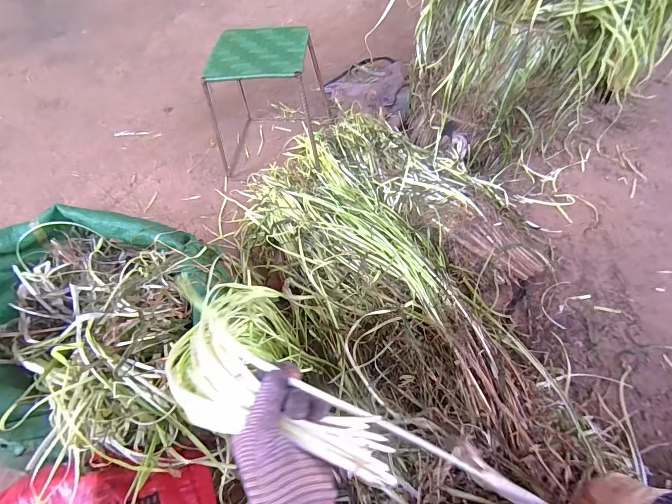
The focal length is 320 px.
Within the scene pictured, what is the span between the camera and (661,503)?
331 millimetres

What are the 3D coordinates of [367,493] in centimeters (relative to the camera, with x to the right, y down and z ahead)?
(5.2, 40.1, 53.6)

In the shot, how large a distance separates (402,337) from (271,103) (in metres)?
1.02

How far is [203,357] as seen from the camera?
1.092 ft

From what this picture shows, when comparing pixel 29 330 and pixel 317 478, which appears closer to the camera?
pixel 317 478

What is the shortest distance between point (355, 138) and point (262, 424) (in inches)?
33.11

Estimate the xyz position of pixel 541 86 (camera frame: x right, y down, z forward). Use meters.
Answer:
(0.472, -0.380, 0.743)

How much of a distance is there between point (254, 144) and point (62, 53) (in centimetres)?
136.2

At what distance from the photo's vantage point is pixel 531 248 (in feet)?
2.46

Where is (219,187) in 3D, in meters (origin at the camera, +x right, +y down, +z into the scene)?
(-0.355, -0.197, 0.982)

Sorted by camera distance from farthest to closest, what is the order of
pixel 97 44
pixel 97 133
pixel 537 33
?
pixel 97 44, pixel 97 133, pixel 537 33

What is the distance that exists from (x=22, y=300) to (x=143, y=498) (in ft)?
1.39

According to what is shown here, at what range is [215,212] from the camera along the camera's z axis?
3.040 feet

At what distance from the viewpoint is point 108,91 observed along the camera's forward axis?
1345 mm

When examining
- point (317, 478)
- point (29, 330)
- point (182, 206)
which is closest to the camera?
point (317, 478)

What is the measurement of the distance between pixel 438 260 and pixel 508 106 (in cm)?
41.5

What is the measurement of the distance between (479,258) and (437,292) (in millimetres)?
198

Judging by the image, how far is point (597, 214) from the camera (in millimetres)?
854

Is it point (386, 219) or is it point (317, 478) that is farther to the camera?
point (386, 219)

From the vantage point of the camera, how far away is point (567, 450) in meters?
0.50

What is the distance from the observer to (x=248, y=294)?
48.4 centimetres

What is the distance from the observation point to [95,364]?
41.9 centimetres

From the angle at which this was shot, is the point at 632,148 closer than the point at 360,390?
No
